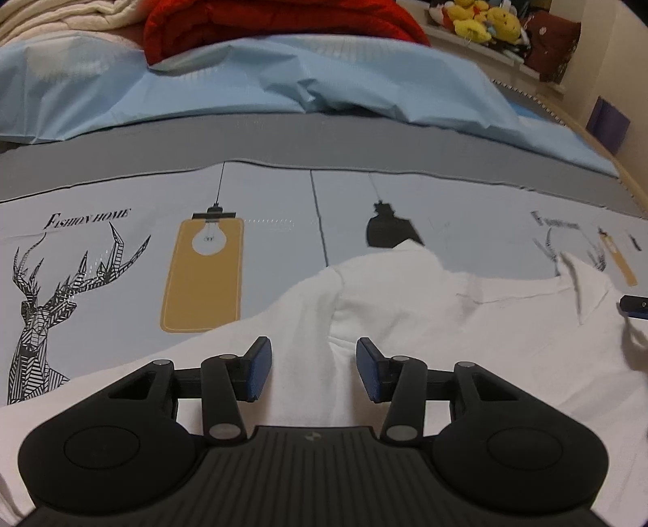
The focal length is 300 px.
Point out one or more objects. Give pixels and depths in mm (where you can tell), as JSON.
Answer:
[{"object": "mustard lightbulb panel", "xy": [204, 276], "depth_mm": 222}, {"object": "black line-drawn deer", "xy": [53, 307]}, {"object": "pale grey printed bedsheet", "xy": [121, 243], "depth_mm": 231}, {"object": "white cotton garment", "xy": [445, 324]}, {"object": "light blue crumpled sheet", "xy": [242, 81], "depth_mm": 416}]

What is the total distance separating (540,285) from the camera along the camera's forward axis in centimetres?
24.1

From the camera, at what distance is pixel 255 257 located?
0.783 feet

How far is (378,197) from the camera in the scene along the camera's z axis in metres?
0.304

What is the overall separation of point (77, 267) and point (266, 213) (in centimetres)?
18.6

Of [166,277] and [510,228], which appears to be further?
[510,228]

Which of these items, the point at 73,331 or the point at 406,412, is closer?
the point at 406,412

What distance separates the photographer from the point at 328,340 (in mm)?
182

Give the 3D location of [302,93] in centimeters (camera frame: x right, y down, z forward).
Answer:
(-2.1, -27.2, 40.5)

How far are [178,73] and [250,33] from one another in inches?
5.73

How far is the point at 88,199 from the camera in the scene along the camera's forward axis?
0.263m

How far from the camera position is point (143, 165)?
0.306 m

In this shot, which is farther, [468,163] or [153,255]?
[468,163]

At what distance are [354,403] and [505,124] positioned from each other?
56.0cm

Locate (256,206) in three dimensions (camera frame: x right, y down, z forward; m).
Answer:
(-0.056, -0.061, 0.276)

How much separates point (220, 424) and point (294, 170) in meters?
0.297

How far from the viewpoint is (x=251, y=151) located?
33.6 centimetres

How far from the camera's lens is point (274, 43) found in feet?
1.290
